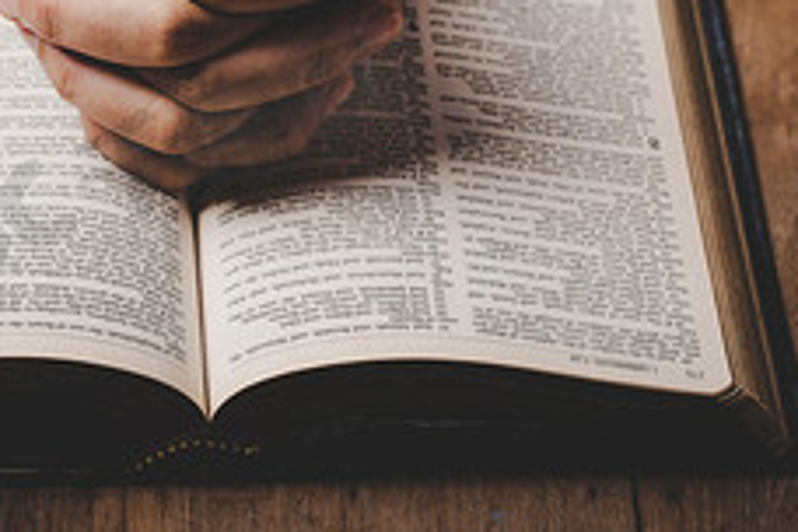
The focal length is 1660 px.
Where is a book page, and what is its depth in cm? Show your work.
Location: (488, 176)
Endpoints: (222, 400), (656, 1)
Apparent span = sqrt((656 - 222)^2 + (400 - 1)^2) = 590 px
True span: about 14.3 cm
Depth = focal length * true span / apparent span = 1660 * 14.3 / 590 = 40.2 cm
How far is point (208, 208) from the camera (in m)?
0.404
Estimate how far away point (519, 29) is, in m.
0.427
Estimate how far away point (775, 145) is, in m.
0.443
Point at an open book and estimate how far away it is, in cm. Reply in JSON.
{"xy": [103, 302], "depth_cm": 37.9}
